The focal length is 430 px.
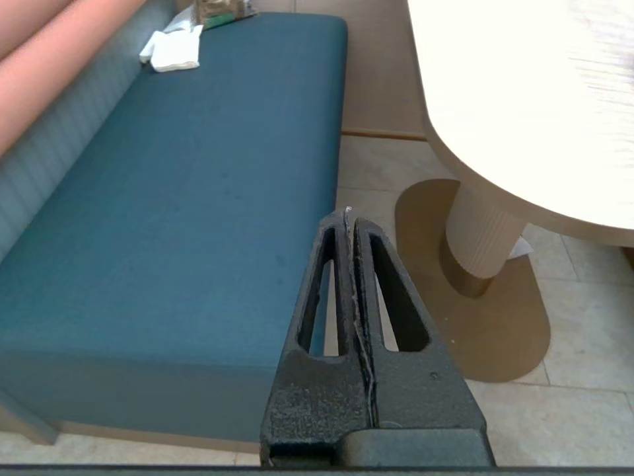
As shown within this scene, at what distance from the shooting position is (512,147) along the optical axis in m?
0.397

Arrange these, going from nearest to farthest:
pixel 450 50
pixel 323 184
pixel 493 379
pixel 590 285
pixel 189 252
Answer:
pixel 450 50
pixel 189 252
pixel 323 184
pixel 493 379
pixel 590 285

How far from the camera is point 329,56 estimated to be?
1.130 meters

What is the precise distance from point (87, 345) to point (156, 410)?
211mm

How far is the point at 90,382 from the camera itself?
0.608 meters

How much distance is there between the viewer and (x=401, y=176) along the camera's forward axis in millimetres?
1543

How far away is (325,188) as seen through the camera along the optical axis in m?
0.781

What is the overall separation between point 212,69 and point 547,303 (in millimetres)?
1096

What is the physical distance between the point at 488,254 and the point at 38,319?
923 mm

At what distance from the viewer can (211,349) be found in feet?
1.789

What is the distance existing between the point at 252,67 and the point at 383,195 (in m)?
0.624

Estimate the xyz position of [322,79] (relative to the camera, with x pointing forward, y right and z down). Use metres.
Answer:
(1.036, 0.013, -0.380)

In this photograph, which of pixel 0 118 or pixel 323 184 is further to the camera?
pixel 323 184

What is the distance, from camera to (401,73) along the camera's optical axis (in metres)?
1.503

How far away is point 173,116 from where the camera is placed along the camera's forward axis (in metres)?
0.909

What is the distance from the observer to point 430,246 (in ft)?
4.180

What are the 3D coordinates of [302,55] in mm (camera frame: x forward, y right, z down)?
(1119, -40, -473)

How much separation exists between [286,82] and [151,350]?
0.714 meters

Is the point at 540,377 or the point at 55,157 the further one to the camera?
the point at 540,377

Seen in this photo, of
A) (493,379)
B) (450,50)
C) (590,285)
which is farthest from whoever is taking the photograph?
(590,285)

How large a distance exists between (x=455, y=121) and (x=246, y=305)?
356 millimetres

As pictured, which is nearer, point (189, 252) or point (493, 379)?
point (189, 252)

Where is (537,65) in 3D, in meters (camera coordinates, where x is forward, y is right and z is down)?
(0.518, 0.264, -0.206)
